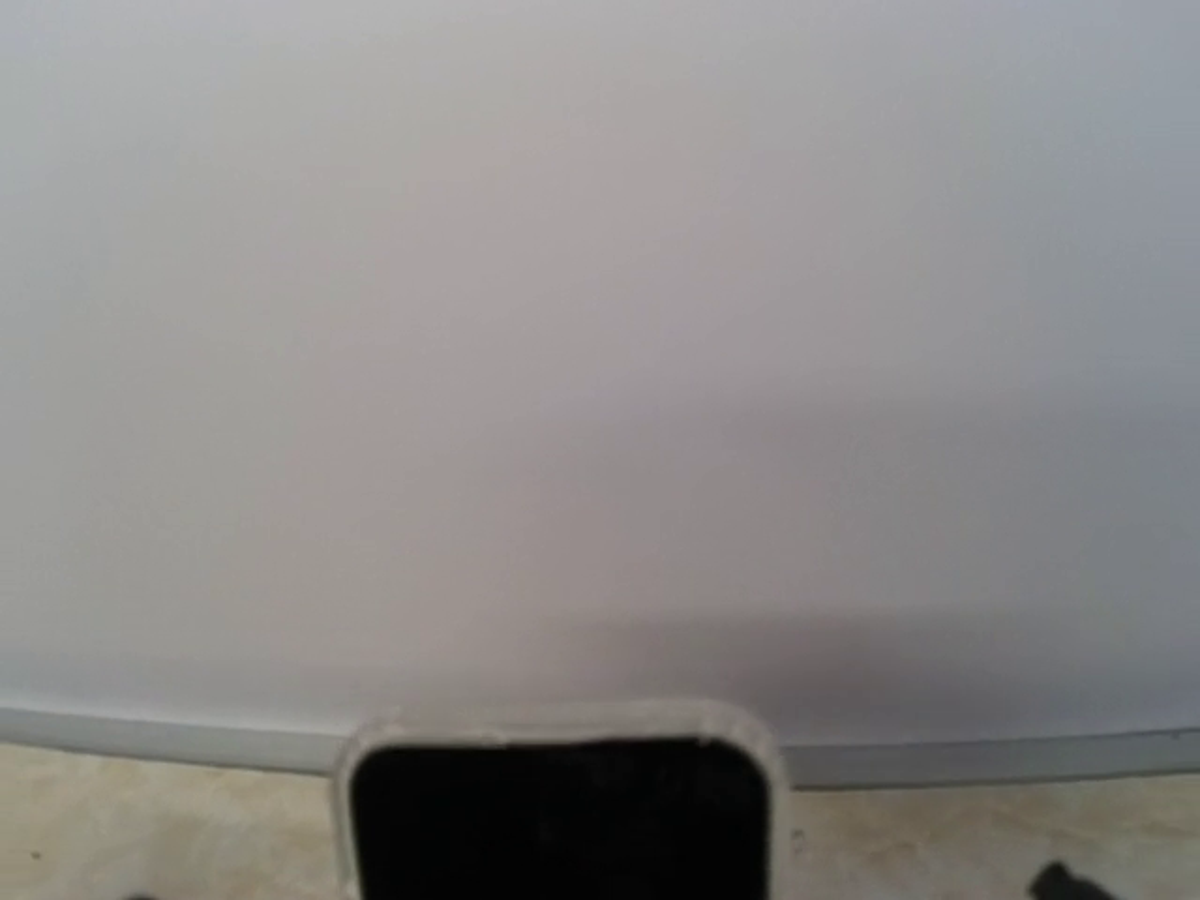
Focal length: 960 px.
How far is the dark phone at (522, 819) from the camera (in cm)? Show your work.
Physical size: about 6.7 cm
Opposite edges: (351, 819), (769, 819)
Size in the image = 769 - 351 = 418 px
Depth = focal length * physical size / size in the image = 960 * 6.7 / 418 = 15.4 cm
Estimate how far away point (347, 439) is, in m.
0.319
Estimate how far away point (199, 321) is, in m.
0.301
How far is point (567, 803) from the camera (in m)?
0.145
